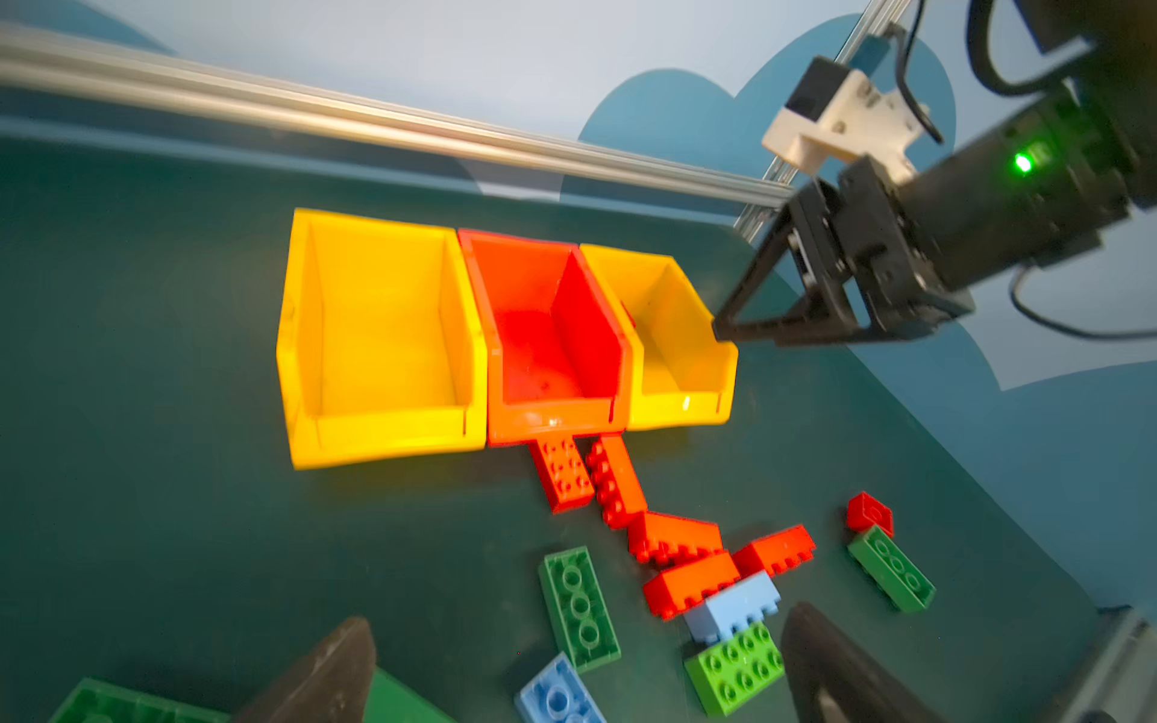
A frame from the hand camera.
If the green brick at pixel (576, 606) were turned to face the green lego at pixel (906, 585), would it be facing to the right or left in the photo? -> right
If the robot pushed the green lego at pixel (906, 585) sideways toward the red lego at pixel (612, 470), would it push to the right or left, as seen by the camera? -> left
